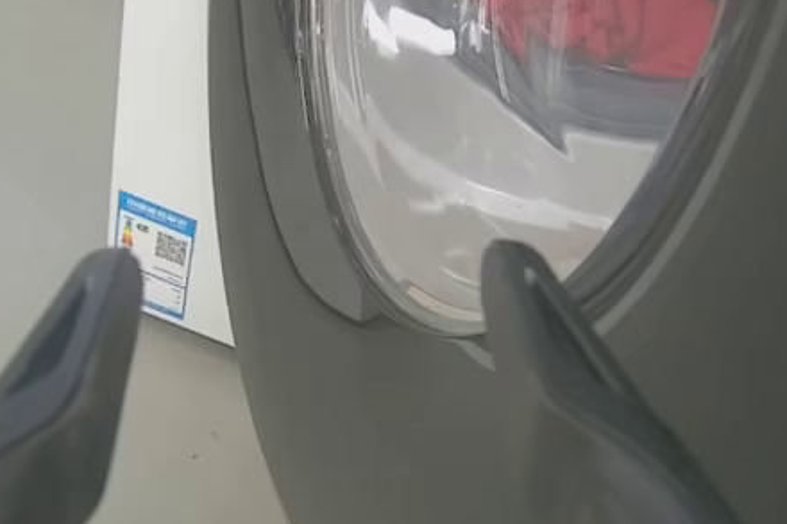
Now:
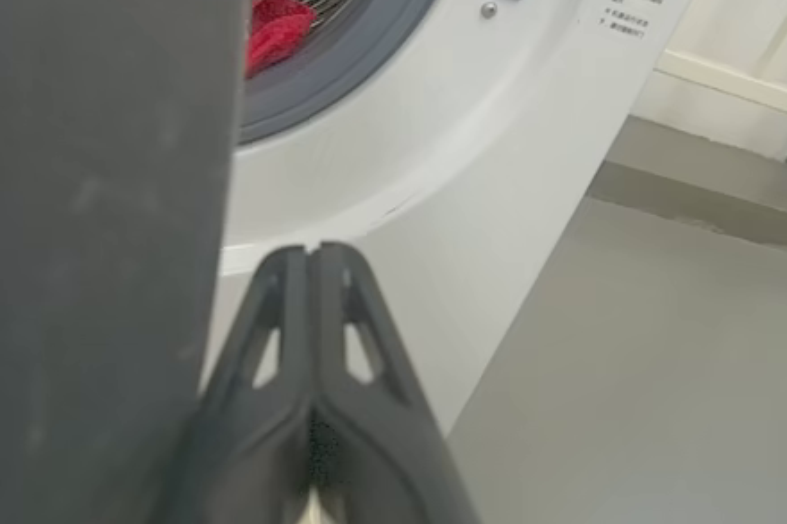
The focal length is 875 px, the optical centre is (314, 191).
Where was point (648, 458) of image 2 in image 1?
out of view
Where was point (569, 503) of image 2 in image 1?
out of view
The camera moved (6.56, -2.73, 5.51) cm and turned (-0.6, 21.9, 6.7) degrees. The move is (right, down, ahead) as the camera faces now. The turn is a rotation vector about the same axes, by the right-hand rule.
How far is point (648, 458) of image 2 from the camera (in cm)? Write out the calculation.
In image 1: out of view, so can't triangulate
Depth: about 97.0 cm
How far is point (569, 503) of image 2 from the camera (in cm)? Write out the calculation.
In image 1: out of view, so can't triangulate
Depth: about 86.8 cm
